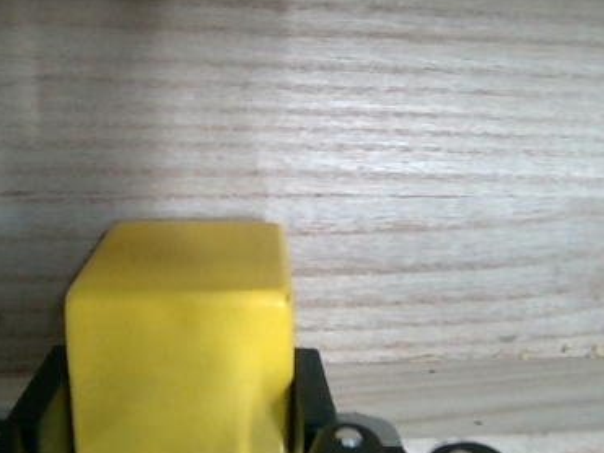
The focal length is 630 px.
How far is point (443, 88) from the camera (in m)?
0.18
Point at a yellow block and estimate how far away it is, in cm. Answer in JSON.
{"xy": [181, 329], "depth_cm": 13.9}
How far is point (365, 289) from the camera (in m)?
0.19
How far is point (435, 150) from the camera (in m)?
0.19
